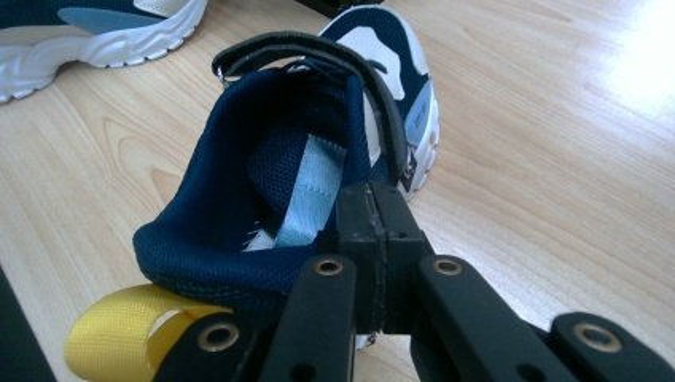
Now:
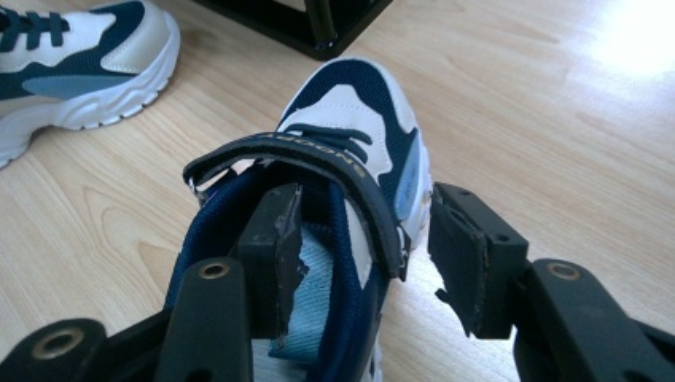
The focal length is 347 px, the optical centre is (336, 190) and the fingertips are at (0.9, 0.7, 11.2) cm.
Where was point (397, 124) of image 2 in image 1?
[412, 65]
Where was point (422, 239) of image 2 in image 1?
[427, 182]
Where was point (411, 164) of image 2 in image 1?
[422, 101]
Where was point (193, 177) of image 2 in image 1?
[221, 66]
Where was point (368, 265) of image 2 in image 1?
[378, 152]
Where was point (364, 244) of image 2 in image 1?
[376, 134]
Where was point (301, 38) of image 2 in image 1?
[324, 1]
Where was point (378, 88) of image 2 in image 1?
[396, 33]
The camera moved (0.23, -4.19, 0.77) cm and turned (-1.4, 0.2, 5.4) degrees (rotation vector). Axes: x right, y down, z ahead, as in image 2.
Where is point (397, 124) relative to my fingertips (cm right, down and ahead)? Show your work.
Match in image 1: (412, 65)
Lens distortion: small
With the camera's turn undone = (412, 65) rotated by (1.4, -0.2, -5.4) degrees = (399, 49)
Disparity in y = 49 - 124 = -75 px
Pixels from centre = 49 - 190 = -141 px
Depth = (focal length × move down - pixels from centre × move ahead) / disparity = (347 × (-4.19) - (-141) × 0.77) / (-75) = (-1453.93 - (-108.57)) / (-75) = -1345.36 / (-75) = 17.9 cm
Right of the camera = (x - centre x) × depth / focal length = (397 - 336) × 17.9 / 347 = 3.1 cm
Down from the camera = (y - centre y) × depth / focal length = (124 - 190) × 17.9 / 347 = -3.4 cm
Offset = (right, down, depth) - fingertips = (3.1, -3.4, 17.9) - (0.9, 0.7, 11.2) = (2.2, -4.1, 6.7) cm
Between the fingers? no
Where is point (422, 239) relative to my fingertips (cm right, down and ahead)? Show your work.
Match in image 1: (427, 182)
Lens distortion: small
With the camera's turn undone = (427, 182) rotated by (1.4, -0.2, -5.4) degrees = (424, 165)
Disparity in y = 165 - 239 = -74 px
Pixels from centre = 165 - 190 = -25 px
Depth = (focal length × move down - pixels from centre × move ahead) / disparity = (347 × (-4.19) - (-25) × 0.77) / (-74) = (-1453.93 - (-19.25)) / (-74) = -1434.68 / (-74) = 19.4 cm
Right of the camera = (x - centre x) × depth / focal length = (422 - 336) × 19.4 / 347 = 4.8 cm
Down from the camera = (y - centre y) × depth / focal length = (239 - 190) × 19.4 / 347 = 2.7 cm
Offset = (right, down, depth) - fingertips = (4.8, 2.7, 19.4) - (0.9, 0.7, 11.2) = (3.9, 2.0, 8.2) cm
Between the fingers? no
